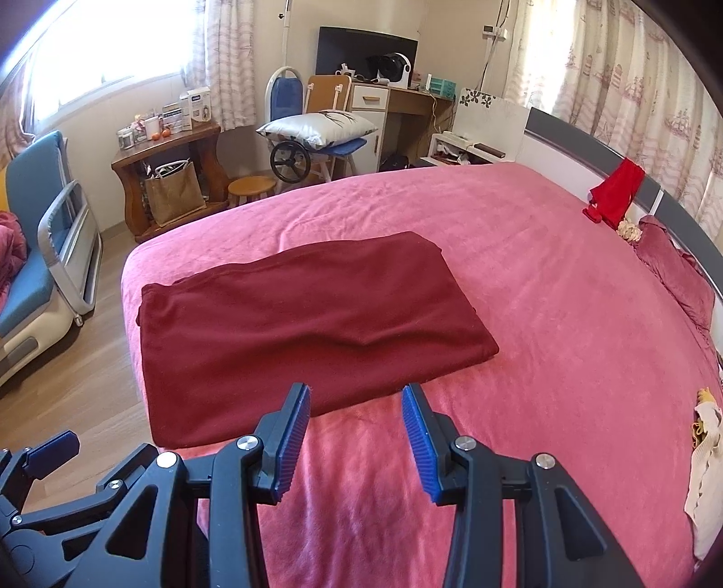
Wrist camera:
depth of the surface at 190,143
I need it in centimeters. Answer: About 98.6 cm
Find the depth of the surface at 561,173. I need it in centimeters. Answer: About 124.7 cm
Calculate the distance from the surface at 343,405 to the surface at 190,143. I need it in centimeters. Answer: About 141.3 cm
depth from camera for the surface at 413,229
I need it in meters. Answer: About 0.531 m
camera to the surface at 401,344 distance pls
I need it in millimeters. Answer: About 327 mm
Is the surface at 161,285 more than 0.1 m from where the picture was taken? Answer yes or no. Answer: Yes
